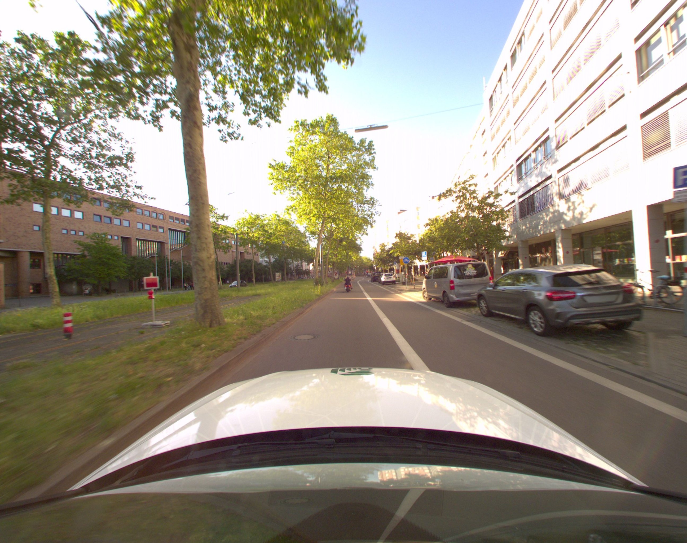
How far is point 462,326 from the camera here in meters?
7.27

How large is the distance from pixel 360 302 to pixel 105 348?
1048 cm

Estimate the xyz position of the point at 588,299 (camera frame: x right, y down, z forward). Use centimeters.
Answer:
(485, 58, 521)

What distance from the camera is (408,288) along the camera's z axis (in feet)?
84.6

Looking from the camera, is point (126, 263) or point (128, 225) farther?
point (128, 225)

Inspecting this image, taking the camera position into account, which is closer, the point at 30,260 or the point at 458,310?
the point at 458,310

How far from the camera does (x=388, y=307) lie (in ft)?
39.9

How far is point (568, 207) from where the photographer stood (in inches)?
629

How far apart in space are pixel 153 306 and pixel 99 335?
8.71 meters

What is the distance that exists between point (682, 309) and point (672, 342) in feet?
12.4

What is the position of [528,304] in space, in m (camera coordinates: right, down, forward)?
(4.33, 0.82, 6.19)

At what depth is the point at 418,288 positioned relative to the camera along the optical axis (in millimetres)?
26148

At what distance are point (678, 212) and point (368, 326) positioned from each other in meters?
16.1

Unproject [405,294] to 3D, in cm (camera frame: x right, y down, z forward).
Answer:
(441, 186, 1979)

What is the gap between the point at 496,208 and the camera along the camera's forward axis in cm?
2109

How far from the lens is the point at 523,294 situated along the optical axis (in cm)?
622

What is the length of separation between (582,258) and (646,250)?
897 centimetres

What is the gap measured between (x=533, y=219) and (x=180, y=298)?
27657 mm

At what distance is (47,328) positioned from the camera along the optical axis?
10181 mm

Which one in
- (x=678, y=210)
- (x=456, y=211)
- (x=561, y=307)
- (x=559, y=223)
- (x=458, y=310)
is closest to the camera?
(x=561, y=307)

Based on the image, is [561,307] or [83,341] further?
[83,341]

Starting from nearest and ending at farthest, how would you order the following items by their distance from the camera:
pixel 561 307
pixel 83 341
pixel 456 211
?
pixel 561 307 → pixel 83 341 → pixel 456 211

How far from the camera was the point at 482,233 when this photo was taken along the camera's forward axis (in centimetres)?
1981
